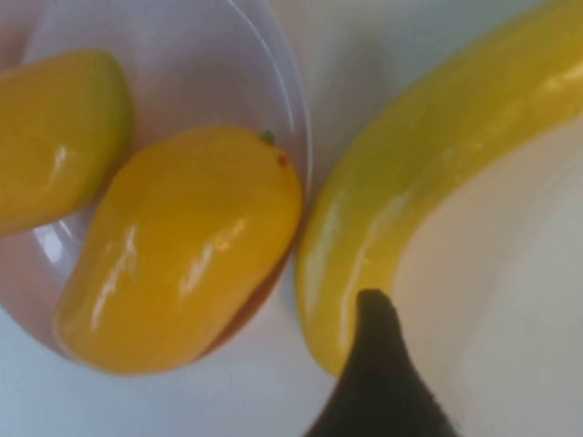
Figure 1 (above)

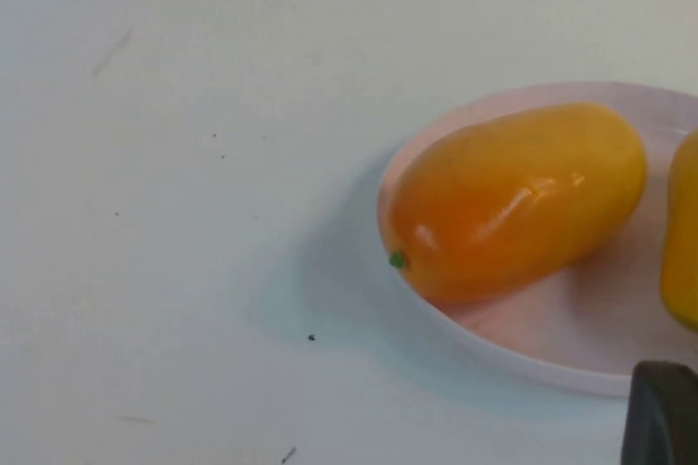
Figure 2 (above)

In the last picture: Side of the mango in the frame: right.
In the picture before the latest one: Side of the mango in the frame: left.
